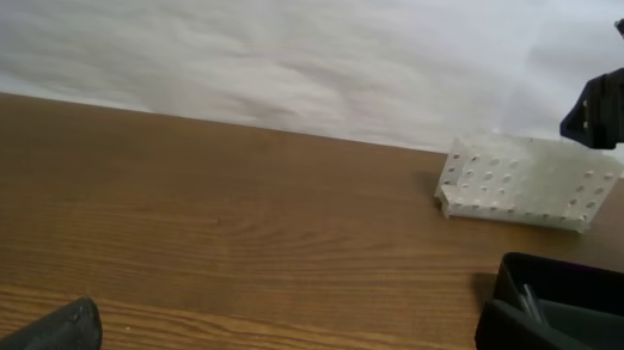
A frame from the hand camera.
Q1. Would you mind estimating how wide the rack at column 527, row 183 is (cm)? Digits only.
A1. 10.4

